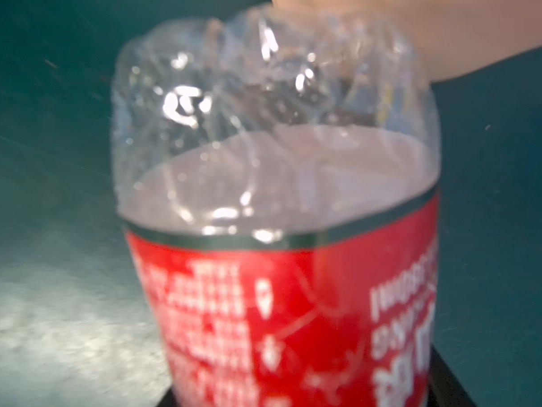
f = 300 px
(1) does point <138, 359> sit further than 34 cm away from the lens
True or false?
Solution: false
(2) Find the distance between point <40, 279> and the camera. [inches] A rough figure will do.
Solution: 8 in, roughly.
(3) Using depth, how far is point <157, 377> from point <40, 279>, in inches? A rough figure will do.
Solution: They're about 3 in apart.
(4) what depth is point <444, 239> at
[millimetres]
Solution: 193 mm from the camera.
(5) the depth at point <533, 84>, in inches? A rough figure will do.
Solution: 7 in or so.
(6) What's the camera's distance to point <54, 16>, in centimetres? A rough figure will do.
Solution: About 18 cm from the camera.
